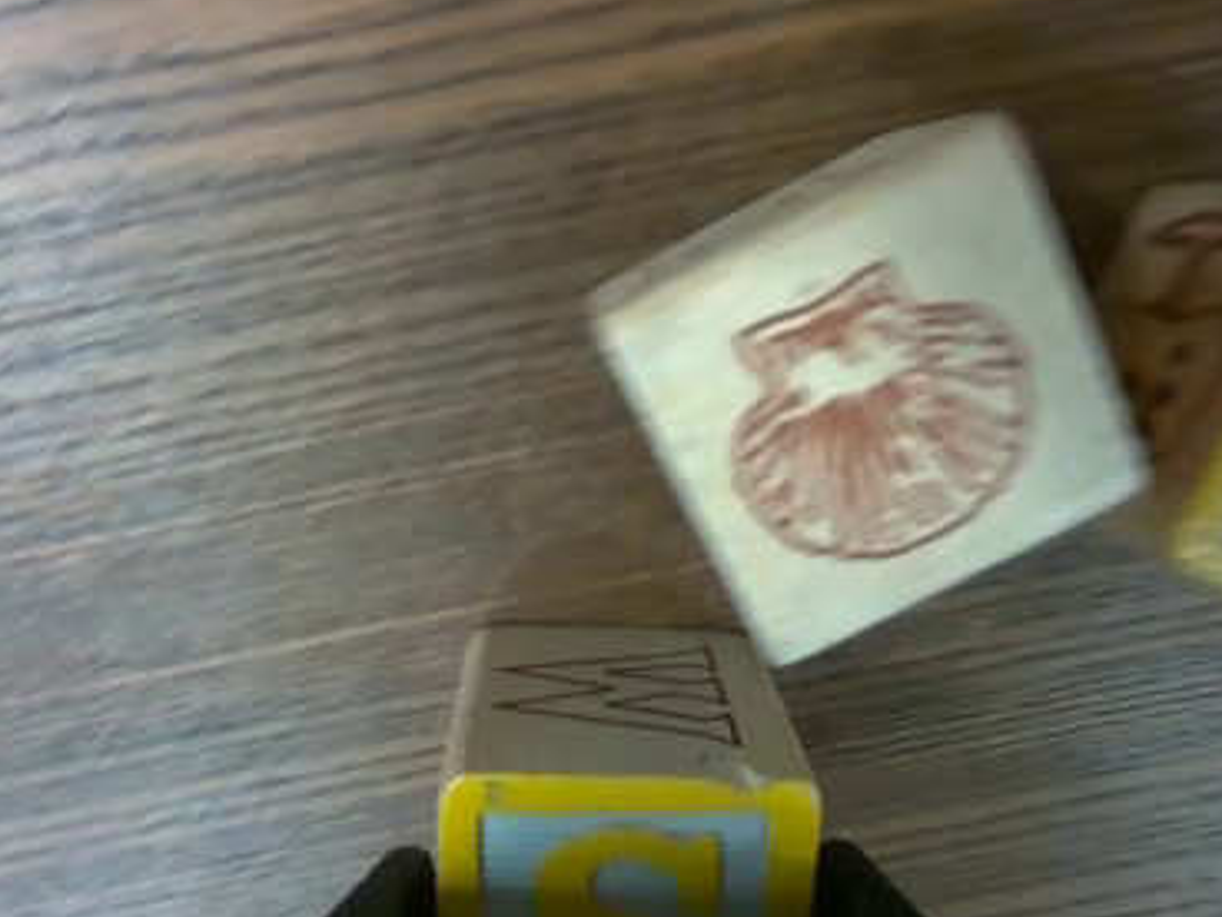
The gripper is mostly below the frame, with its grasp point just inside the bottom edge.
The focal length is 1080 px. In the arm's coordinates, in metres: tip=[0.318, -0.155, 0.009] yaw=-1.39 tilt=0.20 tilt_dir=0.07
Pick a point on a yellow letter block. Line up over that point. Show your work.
Yellow letter block: pixel (629, 799)
Spot straight below the gripper: (617, 902)
Offset right in the image: about 0.000 m
Offset up in the image: about 0.016 m
Image right, in the arm's axes = (cos(yaw), sin(yaw)) = (cos(-1.39), sin(-1.39)) = (0.180, -0.984)
Image up, in the arm's axes = (-sin(yaw), cos(yaw)) = (0.984, 0.180)
Move = offset right * image right + offset up * image up = 0.000 * (0.180, -0.984) + 0.016 * (0.984, 0.180) = (0.016, 0.003) m
New position = tip + move = (0.318, -0.155) + (0.016, 0.003) = (0.334, -0.152) m
Length of the move = sqrt(0.016^2 + 0.003^2) = 0.016 m
Already lined up (within 0.02 m)? 0.016 < 0.02, so yes
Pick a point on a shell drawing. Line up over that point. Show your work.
Shell drawing: pixel (878, 440)
Spot straight below the gripper: (617, 902)
Offset right in the image: about 0.017 m
Offset up in the image: about 0.044 m
Image right, in the arm's axes = (cos(yaw), sin(yaw)) = (cos(-1.39), sin(-1.39)) = (0.180, -0.984)
Image up, in the arm's axes = (-sin(yaw), cos(yaw)) = (0.984, 0.180)
Move = offset right * image right + offset up * image up = 0.017 * (0.180, -0.984) + 0.044 * (0.984, 0.180) = (0.046, -0.009) m
New position = tip + move = (0.318, -0.155) + (0.046, -0.009) = (0.364, -0.164) m
Length of the move = sqrt(0.046^2 + (-0.009)^2) = 0.047 m
Already lined up (within 0.02 m)? 0.047 >= 0.02, so no
